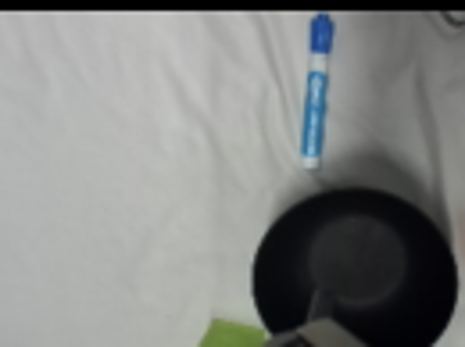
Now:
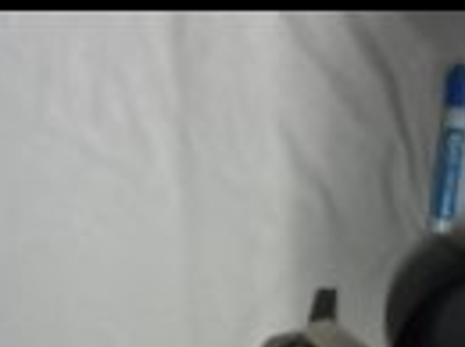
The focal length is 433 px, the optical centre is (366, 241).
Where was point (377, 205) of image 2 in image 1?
[255, 142]
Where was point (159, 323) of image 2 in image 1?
[65, 243]
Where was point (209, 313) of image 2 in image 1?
[109, 235]
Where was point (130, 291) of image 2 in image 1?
[37, 213]
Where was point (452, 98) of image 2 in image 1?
[315, 44]
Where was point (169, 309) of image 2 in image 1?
[74, 231]
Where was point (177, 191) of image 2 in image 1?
[73, 122]
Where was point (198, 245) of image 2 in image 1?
[96, 172]
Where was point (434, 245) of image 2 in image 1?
[306, 180]
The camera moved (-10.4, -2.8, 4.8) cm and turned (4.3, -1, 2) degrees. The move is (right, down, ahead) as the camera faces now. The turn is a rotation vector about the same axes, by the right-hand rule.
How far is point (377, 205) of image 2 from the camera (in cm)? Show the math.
Match in image 1: (255, 142)
Lens distortion: small
Corrected for the turn = (255, 142) rotated by (-4.3, 1, -2) degrees = (262, 180)
Disparity in x = 262 − 377 = -115 px
Pixels from centre = 262 − 366 = -104 px
Depth = (focal length × move right − pixels from centre × move ahead) ÷ disparity = (433 × (-10.4) − (-104) × 4.8) ÷ (-115) = (-4503.2 − (-499.2)) ÷ (-115) = -4004 ÷ (-115) = 34.8 cm
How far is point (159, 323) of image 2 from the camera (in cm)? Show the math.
Match in image 1: (65, 243)
Lens distortion: small
Corrected for the turn = (65, 243) rotated by (-4.3, 1, -2) degrees = (76, 286)
Disparity in x = 76 − 159 = -83 px
Pixels from centre = 76 − 366 = -290 px
Depth = (focal length × move right − pixels from centre × move ahead) ÷ disparity = (433 × (-10.4) − (-290) × 4.8) ÷ (-83) = (-4503.2 − (-1392)) ÷ (-83) = -3111.2 ÷ (-83) = 37.5 cm
